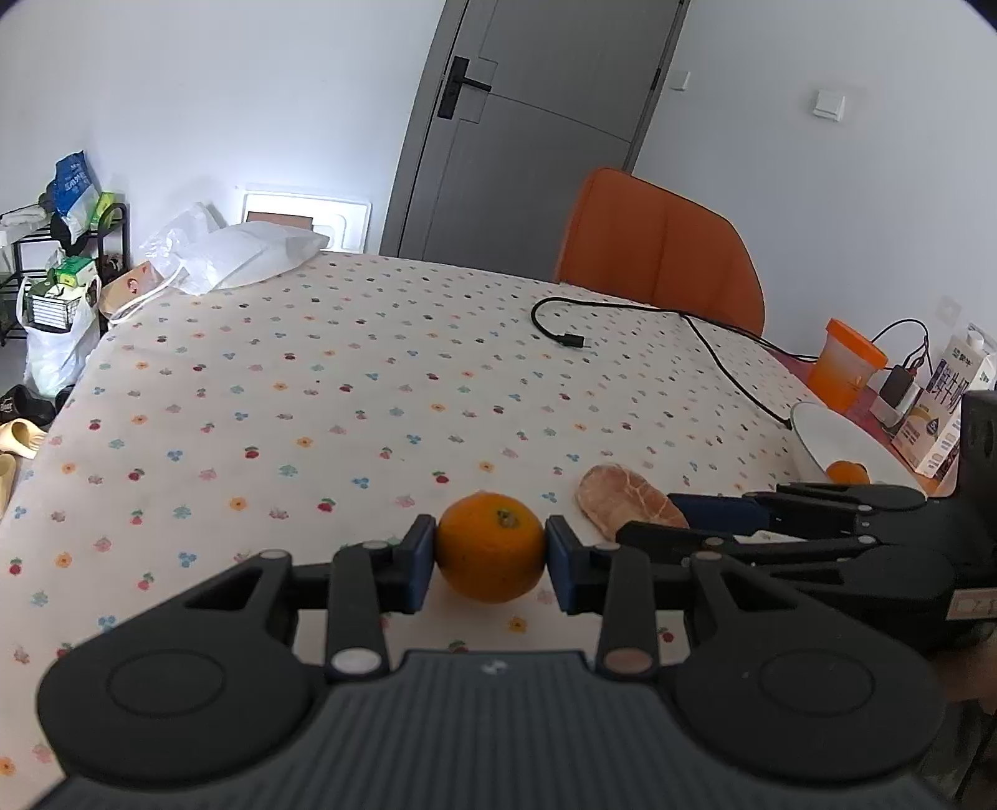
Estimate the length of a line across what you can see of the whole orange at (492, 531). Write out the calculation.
Real span ≈ 3.4 cm
Endpoints: (482, 601), (499, 494)
Span in the image = sqrt((499 - 482)^2 + (601 - 494)^2) = 108 px
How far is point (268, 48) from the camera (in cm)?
102.6
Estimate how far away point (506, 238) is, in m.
1.707
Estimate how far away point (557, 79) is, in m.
1.352
